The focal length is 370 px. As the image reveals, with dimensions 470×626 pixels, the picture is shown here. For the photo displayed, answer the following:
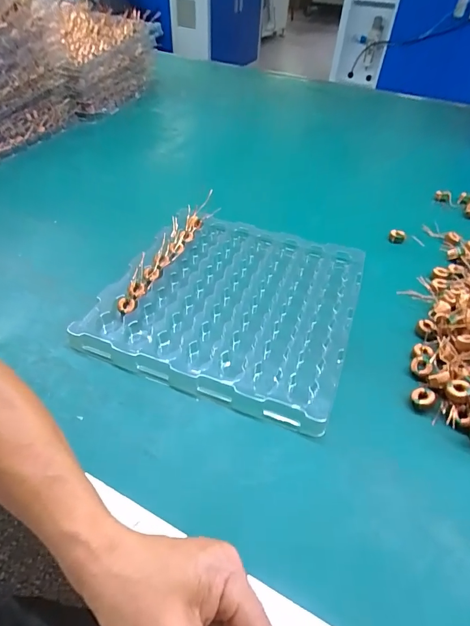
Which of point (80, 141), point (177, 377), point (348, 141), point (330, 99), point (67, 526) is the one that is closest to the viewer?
point (67, 526)

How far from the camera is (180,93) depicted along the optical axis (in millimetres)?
1041

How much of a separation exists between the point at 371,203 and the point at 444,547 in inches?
46.52

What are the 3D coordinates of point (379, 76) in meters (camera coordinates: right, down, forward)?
(0.874, -1.438, 2.322)

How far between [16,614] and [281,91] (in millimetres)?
1195

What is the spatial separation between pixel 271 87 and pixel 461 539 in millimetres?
1110

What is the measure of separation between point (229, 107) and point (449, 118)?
0.60m

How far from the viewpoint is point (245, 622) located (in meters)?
0.21

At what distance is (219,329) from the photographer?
1.489 feet

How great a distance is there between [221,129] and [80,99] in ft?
1.43

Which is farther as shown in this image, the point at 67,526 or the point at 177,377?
the point at 177,377

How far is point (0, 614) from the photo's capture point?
329 mm

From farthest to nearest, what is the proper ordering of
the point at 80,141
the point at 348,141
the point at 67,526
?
1. the point at 348,141
2. the point at 80,141
3. the point at 67,526

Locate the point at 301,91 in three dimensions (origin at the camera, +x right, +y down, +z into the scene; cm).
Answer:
(18.5, -62.7, 107.2)

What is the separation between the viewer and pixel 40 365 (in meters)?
0.39

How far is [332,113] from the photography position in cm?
108.7

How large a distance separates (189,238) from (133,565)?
41.3 cm

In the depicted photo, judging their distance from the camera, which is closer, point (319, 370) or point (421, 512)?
point (421, 512)

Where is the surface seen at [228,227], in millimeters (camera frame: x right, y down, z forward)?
(-11, -130, 565)

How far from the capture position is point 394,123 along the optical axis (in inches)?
42.62

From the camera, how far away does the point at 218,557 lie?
221 millimetres

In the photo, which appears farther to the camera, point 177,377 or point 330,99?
point 330,99

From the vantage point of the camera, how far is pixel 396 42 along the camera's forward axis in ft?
7.02
